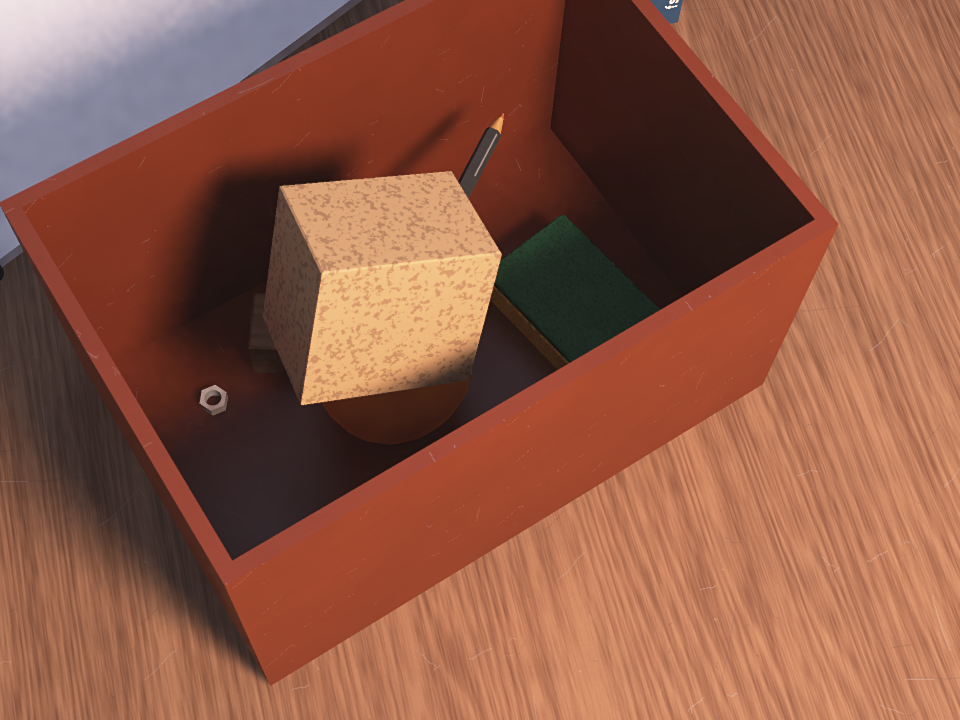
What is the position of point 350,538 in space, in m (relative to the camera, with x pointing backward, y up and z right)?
(-0.620, -0.073, -0.053)

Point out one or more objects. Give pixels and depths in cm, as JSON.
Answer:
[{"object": "box", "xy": [377, 284], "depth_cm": 63.0}, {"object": "sponge", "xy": [566, 293], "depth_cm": 79.3}]

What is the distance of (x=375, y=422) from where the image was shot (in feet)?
2.402

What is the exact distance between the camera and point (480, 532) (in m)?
0.725

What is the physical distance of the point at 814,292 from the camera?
83.1 centimetres

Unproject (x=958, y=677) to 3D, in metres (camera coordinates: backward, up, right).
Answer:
(-0.743, -0.156, 0.235)

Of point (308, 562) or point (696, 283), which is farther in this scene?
point (696, 283)

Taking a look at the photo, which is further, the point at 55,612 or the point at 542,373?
the point at 542,373

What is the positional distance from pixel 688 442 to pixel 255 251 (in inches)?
9.73

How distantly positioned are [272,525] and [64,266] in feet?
0.546

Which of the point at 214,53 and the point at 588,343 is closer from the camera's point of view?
the point at 588,343

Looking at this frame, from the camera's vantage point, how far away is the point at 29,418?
2.588 feet

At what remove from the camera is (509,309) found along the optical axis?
804 mm

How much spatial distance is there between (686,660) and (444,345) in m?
0.206

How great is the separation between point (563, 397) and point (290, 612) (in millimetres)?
152

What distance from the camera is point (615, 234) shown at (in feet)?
2.756

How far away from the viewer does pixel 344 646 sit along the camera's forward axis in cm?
74.2

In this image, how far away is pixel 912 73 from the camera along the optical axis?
2.933ft
